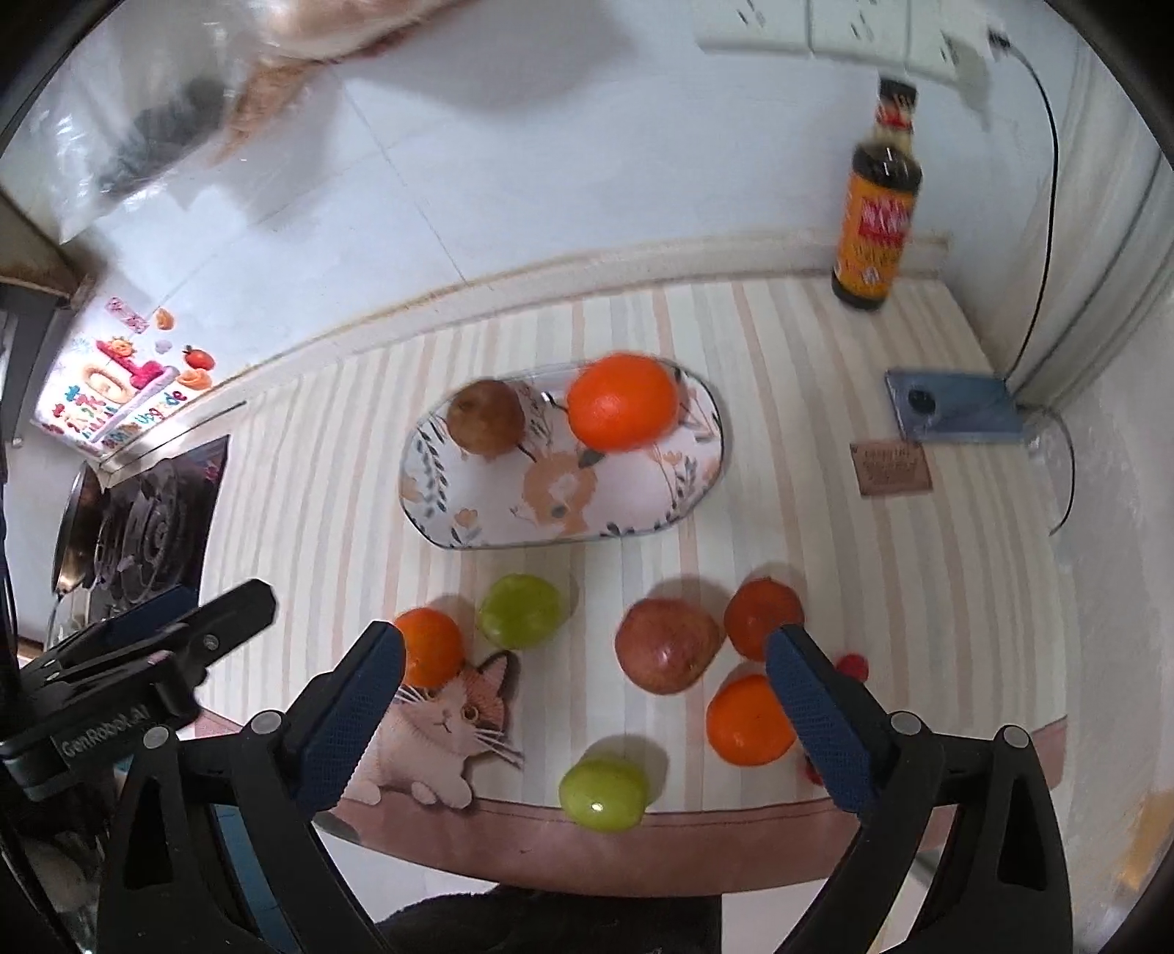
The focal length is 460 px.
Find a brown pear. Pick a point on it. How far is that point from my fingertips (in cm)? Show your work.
Where the fingertips would meet: pixel (587, 623), depth ≈ 12.9 cm
Brown pear: pixel (485, 424), depth ≈ 34.3 cm
Ahead = object depth − fingertip depth = 34.3 − 12.9 = 21.4 cm
Right of the fingertips ≈ -7.7 cm
Down from the fingertips ≈ -9.4 cm
Distance = √(ahead² + right² + down²) = √(21.4² + (-7.7)² + (-9.4)²) = 24.6 cm
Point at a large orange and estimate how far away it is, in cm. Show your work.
Location: (622, 402)
Edges: (567, 413), (680, 391)
Size in pixels = √((680 − 567)² + (413 − 391)²) = 115 px
Actual size ≈ 8.4 cm
Distance = focal length × actual size / size in pixels = 460 × 8.4 / 115 = 33.6 cm
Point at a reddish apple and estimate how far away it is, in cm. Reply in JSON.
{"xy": [666, 644], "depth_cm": 26.4}
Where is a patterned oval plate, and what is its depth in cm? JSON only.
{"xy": [478, 514], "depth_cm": 37.5}
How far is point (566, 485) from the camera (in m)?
0.37
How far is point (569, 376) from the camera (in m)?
0.39
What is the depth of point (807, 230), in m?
0.36
